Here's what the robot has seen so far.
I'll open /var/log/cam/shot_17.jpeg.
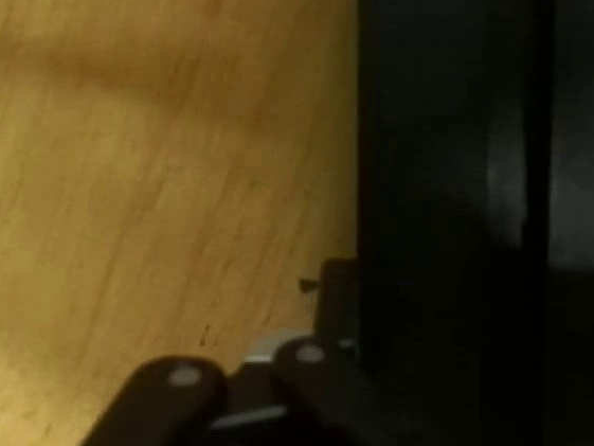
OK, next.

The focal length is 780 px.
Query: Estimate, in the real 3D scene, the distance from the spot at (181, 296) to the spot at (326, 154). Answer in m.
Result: 0.045 metres
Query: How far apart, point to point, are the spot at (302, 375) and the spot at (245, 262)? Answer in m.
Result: 0.061 metres
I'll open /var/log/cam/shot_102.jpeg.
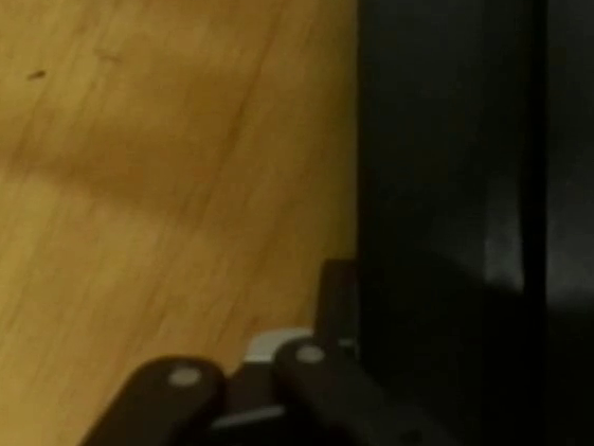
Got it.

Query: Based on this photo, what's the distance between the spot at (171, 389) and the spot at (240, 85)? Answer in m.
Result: 0.078 metres
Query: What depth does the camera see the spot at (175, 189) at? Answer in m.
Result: 0.171 metres
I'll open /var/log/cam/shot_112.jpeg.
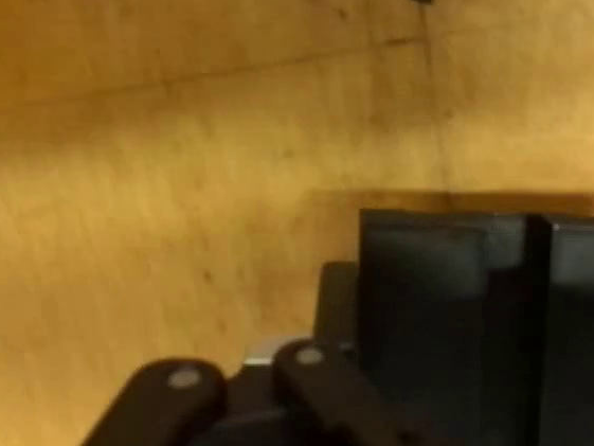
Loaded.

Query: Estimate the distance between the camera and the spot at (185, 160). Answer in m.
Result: 0.183 metres
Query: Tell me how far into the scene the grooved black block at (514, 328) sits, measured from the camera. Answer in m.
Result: 0.150 metres
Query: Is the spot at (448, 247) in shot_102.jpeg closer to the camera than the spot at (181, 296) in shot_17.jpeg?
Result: Yes
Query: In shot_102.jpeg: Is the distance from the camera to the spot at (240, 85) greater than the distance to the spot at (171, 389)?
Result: Yes
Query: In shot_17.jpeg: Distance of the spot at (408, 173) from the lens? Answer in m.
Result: 0.144 metres
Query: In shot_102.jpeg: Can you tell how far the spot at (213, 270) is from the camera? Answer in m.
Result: 0.171 metres
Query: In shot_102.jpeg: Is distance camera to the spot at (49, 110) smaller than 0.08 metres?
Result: No
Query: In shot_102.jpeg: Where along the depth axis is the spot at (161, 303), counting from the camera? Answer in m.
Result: 0.172 metres
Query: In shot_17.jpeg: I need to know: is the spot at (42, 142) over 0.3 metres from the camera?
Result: No
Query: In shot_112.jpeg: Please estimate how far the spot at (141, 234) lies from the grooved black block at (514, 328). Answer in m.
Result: 0.090 metres
